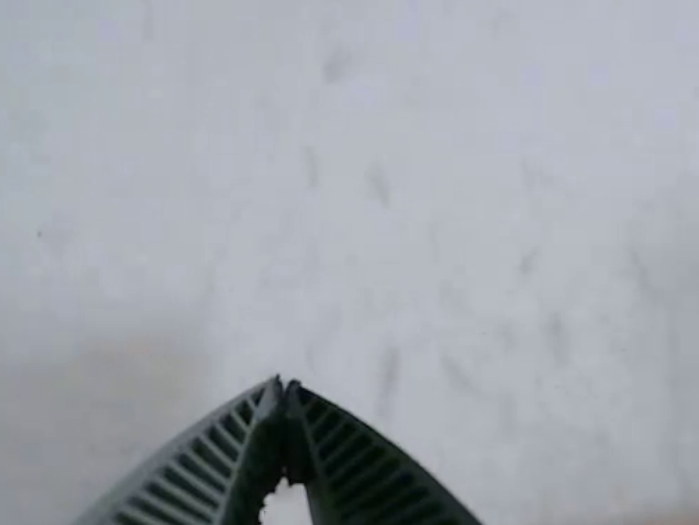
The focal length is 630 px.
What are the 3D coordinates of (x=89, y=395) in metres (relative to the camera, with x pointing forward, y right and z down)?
(0.143, -0.060, 0.031)

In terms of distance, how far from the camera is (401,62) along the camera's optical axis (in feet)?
0.581

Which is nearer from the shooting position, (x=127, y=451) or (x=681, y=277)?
(x=127, y=451)

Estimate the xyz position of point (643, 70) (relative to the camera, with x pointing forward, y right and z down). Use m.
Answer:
(0.189, 0.084, -0.055)

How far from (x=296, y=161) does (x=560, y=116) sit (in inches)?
2.96

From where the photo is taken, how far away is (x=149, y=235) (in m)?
0.154

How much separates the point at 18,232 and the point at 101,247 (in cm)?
2.0

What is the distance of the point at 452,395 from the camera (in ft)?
0.516

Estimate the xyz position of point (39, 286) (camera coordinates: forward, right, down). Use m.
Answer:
(0.147, -0.074, 0.006)

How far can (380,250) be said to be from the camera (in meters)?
0.163

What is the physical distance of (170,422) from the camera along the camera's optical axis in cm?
14.5

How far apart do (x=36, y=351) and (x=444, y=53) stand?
0.431 ft

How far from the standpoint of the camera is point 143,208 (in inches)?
6.12

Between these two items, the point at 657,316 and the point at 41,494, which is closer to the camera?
the point at 41,494

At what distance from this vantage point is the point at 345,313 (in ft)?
0.517

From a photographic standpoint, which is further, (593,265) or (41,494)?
(593,265)

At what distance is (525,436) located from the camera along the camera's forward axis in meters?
0.158

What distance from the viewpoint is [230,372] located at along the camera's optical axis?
0.491 feet

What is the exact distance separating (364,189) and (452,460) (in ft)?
0.235

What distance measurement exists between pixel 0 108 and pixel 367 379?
0.114 metres
